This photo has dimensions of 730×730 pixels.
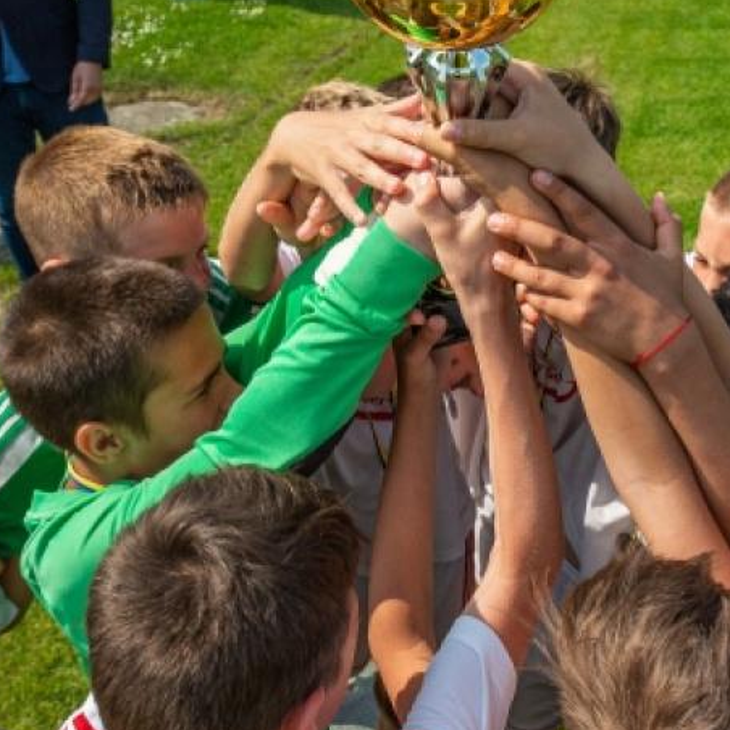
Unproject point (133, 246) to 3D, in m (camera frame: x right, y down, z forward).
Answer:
(-0.50, -0.26, 2.25)

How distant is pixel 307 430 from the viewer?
5.12ft

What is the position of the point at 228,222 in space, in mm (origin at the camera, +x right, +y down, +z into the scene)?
(-295, -313, 2262)

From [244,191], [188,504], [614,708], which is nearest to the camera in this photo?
[614,708]

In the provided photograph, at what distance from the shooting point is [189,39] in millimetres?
7919

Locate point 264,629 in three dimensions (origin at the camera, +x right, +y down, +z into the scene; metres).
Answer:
(-0.12, 0.33, 1.31)

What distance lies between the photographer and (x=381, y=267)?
1501 millimetres

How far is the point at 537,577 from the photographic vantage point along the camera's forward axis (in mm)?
1576

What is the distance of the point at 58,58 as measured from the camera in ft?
14.1

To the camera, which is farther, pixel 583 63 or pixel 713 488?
pixel 583 63

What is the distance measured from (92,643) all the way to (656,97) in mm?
6371

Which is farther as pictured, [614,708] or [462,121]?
[462,121]

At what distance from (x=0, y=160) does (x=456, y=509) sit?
3165 mm

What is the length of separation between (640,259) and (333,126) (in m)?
0.65

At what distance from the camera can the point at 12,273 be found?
5097 mm

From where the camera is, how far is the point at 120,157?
2.30 metres

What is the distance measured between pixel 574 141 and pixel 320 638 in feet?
2.56

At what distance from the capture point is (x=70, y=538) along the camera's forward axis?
1.68m

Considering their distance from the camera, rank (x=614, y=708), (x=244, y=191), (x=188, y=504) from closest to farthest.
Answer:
(x=614, y=708), (x=188, y=504), (x=244, y=191)

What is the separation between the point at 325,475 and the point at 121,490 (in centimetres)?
62

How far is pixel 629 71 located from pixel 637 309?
21.2 feet

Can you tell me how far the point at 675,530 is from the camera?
58.2 inches

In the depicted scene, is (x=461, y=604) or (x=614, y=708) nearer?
(x=614, y=708)
